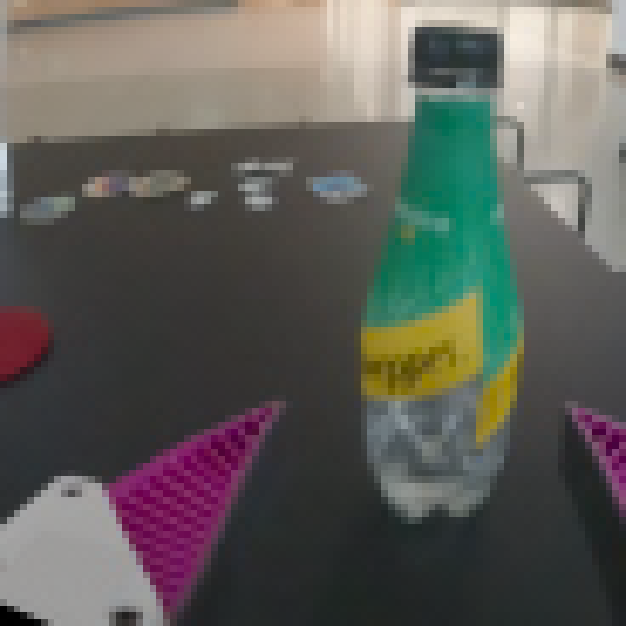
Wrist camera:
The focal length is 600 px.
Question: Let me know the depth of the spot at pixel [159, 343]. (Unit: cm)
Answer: 39.4 centimetres.

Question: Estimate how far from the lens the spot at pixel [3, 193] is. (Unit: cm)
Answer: I'd say 56.6 centimetres.

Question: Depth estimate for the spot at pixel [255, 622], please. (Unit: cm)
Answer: 22.5 centimetres from the camera.

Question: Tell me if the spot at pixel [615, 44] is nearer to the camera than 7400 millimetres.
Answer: Yes

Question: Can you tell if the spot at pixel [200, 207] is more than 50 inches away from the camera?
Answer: No

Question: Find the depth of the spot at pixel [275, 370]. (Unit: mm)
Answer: Roughly 369 millimetres.

